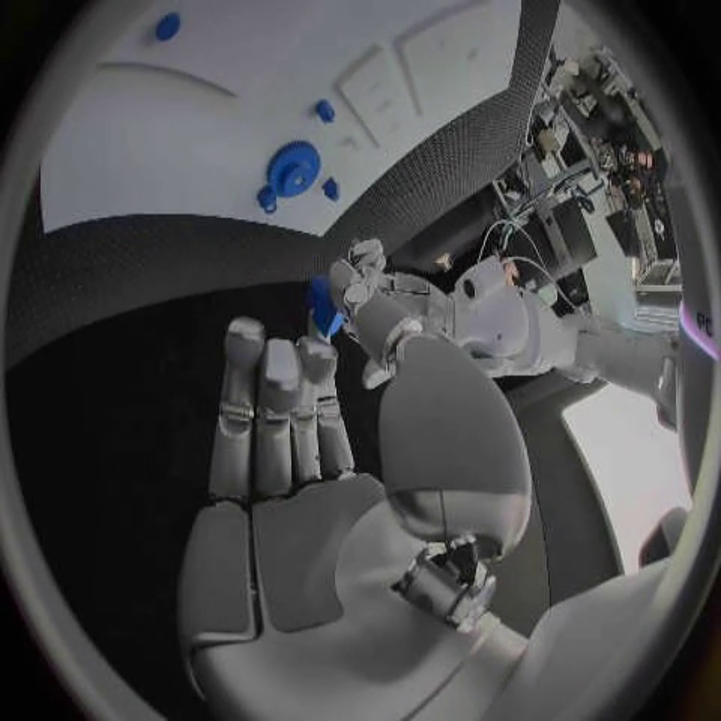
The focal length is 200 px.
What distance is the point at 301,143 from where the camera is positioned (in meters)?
0.155

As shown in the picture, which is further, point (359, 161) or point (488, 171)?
point (488, 171)

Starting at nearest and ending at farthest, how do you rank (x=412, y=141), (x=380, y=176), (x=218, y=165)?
(x=218, y=165)
(x=412, y=141)
(x=380, y=176)

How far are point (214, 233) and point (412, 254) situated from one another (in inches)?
48.16

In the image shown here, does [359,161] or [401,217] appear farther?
[401,217]

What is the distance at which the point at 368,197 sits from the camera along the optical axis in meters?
0.317

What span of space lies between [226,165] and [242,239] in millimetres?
114

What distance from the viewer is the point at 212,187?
0.463ft

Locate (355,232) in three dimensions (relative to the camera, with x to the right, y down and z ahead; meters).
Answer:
(0.001, -0.224, 0.411)

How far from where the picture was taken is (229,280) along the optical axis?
29.8 centimetres

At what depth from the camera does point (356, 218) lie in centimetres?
36.4

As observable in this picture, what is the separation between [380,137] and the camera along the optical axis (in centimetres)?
19.2

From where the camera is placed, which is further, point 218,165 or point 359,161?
point 359,161

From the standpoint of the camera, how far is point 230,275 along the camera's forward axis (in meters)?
0.291

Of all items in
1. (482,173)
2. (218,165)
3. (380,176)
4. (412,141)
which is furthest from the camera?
(482,173)

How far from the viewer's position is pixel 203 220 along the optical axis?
169mm

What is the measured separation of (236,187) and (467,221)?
1.325 meters

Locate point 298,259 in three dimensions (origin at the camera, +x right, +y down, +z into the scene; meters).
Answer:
(-0.115, -0.165, 0.385)

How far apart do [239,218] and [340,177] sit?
0.141m

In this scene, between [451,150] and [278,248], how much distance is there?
0.346 metres

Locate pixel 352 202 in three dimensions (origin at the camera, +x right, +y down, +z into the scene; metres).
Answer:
(-0.004, -0.214, 0.304)

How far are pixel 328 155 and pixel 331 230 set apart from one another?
167 millimetres

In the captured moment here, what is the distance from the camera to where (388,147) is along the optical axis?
21.9cm
